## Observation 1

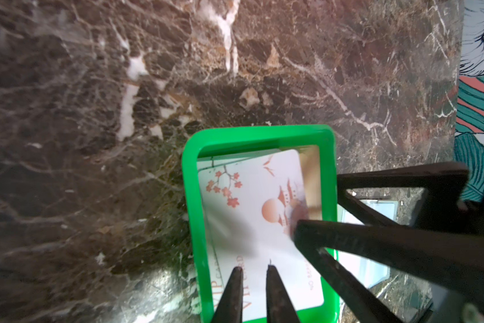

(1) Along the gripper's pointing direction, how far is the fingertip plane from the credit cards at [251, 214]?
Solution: 1.8 cm
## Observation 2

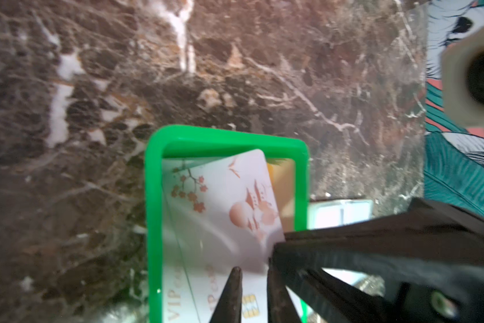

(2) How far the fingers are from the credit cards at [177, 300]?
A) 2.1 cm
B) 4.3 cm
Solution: B)
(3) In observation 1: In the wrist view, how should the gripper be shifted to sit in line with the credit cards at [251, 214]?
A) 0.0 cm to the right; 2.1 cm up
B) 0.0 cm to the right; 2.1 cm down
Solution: A)
